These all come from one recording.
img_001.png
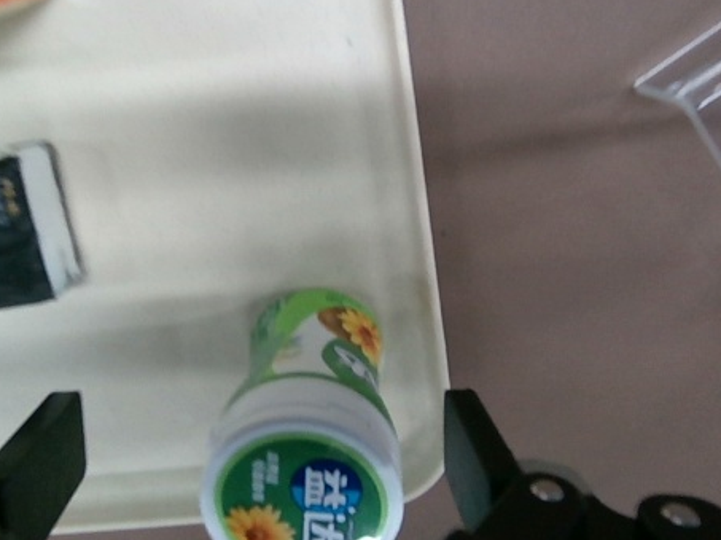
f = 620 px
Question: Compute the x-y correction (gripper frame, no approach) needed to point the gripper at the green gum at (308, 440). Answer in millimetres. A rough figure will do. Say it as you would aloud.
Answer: right ten millimetres, down nine millimetres

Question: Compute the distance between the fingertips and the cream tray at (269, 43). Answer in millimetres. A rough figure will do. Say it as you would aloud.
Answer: one hundred seventeen millimetres

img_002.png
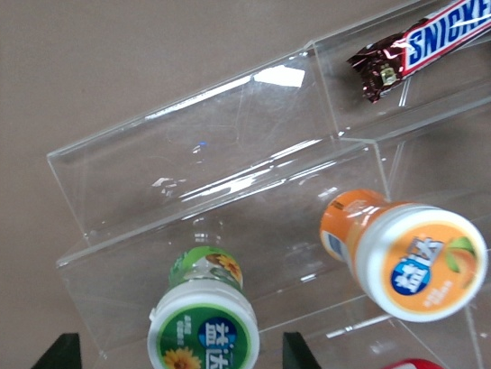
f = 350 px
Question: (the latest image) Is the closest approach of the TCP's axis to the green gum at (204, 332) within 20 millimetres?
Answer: yes

